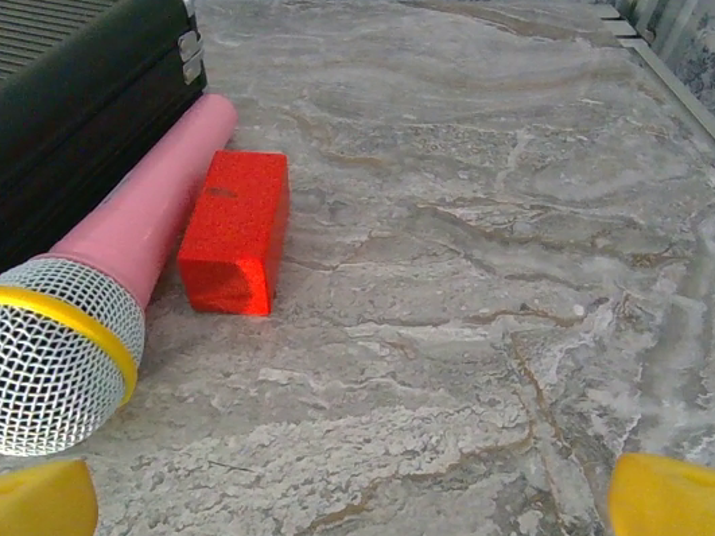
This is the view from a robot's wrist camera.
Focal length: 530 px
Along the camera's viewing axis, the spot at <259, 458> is 159 mm out.
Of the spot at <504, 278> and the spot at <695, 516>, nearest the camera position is the spot at <695, 516>.
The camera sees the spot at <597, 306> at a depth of 206 mm.
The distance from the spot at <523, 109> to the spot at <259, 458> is 235 mm.
